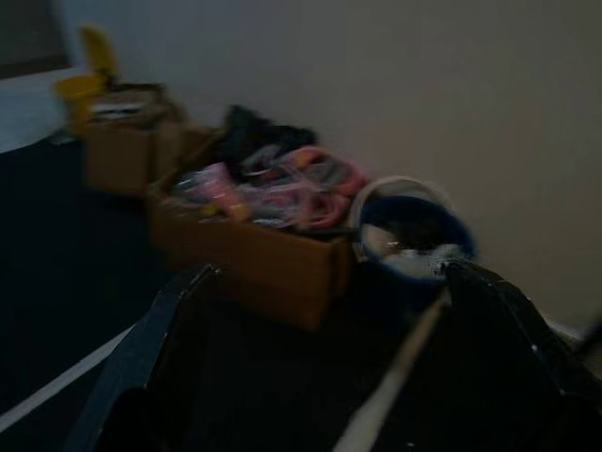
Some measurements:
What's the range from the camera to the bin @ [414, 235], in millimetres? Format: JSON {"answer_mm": 1004}
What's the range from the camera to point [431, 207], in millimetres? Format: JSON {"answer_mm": 1012}
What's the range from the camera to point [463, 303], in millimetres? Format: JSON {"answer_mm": 102}
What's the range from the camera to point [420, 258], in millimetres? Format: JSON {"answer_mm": 925}
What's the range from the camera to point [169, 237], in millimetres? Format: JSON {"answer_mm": 950}
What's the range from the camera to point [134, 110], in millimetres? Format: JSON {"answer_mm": 1252}
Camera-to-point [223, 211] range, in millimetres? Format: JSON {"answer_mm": 889}
